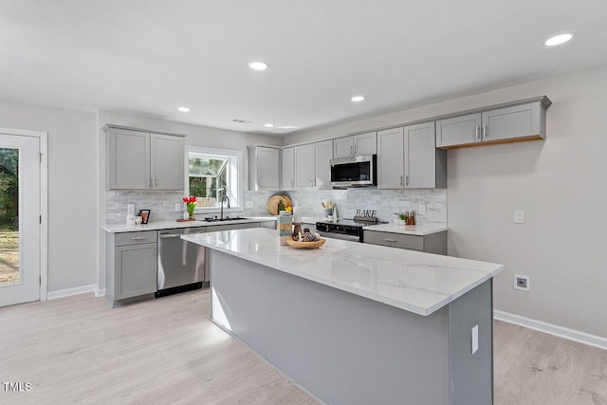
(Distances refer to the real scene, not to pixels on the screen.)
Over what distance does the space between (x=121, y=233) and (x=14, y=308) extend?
1.45m

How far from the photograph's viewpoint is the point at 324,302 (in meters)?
1.94

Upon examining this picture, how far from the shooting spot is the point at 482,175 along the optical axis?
3406 millimetres

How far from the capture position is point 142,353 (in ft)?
8.51

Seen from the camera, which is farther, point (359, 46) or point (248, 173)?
point (248, 173)

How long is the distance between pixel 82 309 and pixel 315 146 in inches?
143

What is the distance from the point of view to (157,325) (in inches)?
123

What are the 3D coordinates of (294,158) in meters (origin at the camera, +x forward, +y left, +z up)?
(5.32, 0.15, 0.73)

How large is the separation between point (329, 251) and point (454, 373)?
103cm

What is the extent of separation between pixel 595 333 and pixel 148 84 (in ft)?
15.2

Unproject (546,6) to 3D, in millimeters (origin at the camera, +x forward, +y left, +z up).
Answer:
(1826, -1402, 1131)

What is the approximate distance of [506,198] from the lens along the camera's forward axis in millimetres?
3223

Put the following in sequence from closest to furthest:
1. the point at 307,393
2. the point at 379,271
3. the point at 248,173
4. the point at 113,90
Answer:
the point at 379,271 → the point at 307,393 → the point at 113,90 → the point at 248,173

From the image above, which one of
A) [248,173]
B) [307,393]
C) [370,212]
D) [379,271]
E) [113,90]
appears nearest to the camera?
[379,271]

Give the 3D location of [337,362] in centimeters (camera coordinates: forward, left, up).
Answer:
(188, -20, -95)

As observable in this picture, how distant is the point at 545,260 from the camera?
9.82 ft

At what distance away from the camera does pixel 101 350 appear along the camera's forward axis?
104 inches

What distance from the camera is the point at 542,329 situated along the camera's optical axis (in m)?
2.99

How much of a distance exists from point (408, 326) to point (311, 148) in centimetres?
376

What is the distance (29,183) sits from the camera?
12.3 ft

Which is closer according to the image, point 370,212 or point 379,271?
point 379,271

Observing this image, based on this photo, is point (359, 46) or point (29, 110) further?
point (29, 110)

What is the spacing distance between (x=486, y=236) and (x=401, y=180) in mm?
1089
